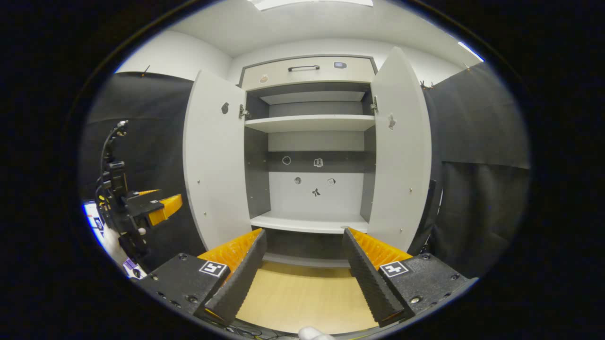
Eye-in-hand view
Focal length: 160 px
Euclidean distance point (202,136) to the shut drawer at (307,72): 402 mm.
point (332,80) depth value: 395 mm.
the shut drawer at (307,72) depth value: 407 mm.
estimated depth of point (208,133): 327 mm.
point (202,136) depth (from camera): 306 mm.
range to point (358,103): 630 mm.
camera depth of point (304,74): 409 mm.
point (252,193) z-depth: 594 mm.
